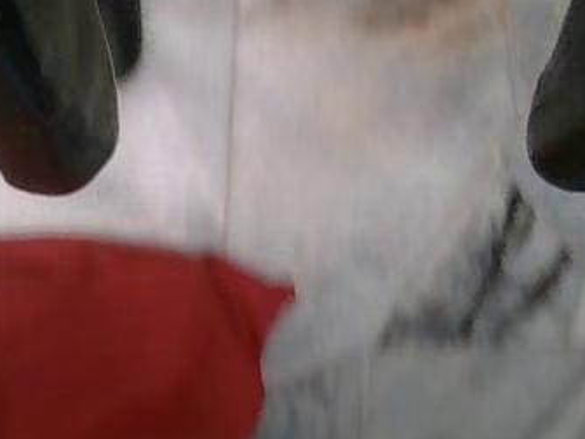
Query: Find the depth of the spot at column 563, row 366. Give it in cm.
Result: Roughly 70.7 centimeters.
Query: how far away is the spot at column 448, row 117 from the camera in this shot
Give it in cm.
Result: 66.0 centimeters.
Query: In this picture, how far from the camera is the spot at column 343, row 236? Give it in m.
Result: The depth is 0.655 meters.
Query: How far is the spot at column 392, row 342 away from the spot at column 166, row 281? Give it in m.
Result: The distance is about 0.231 meters.
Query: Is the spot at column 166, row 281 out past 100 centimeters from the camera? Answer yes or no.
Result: no
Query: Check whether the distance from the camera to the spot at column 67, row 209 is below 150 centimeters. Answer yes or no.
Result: yes
